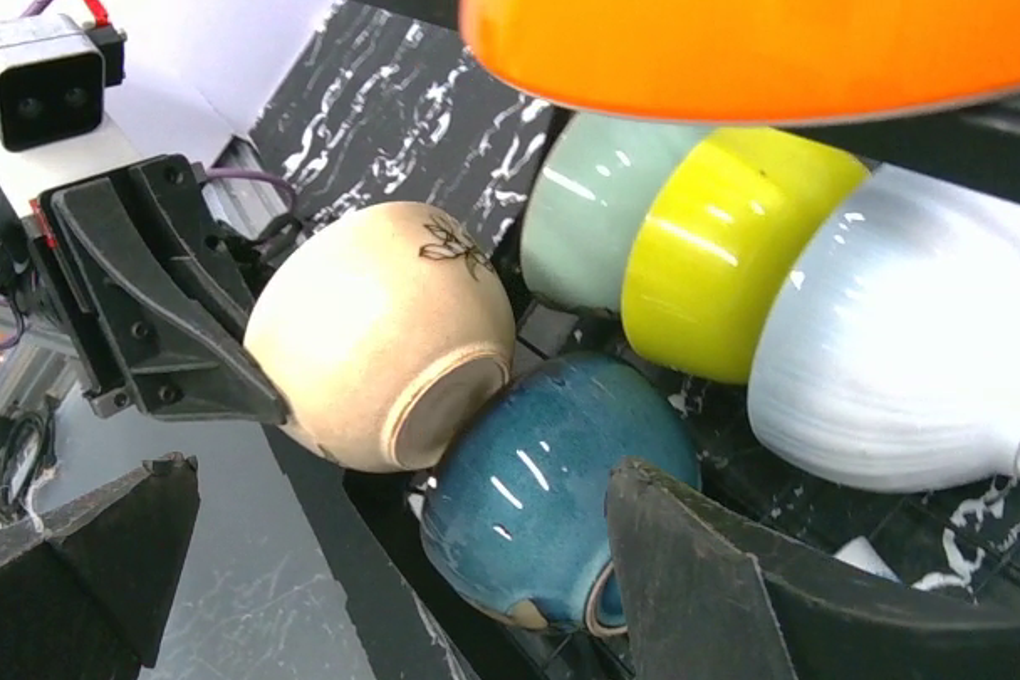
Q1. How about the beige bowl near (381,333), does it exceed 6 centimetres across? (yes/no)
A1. Yes.

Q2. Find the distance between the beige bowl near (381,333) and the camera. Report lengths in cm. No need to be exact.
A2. 26

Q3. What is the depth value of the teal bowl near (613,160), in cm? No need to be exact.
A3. 29

